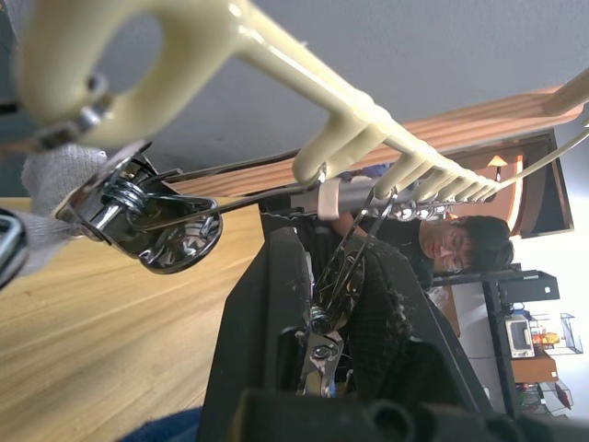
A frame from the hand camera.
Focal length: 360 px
When point <82, 139> and point <500, 117> are compared by camera distance, the farther is point <500, 117>.
Point <42, 322> has a depth from the camera of 27 cm.
In camera coordinates, point <347, 332> has a depth of 8 cm.
In camera coordinates, point <218, 355> has a depth of 6 cm.
The straight-line distance between point <42, 322> and point <218, 355> is 29 cm.
Comparing point <49, 103> with point <193, 359>, the object at greater depth is point <193, 359>.
The segment joining point <500, 117> and point <49, 103> has a length of 39 cm.
Straight-line distance, point <193, 359> to point <82, 139>: 39 cm.
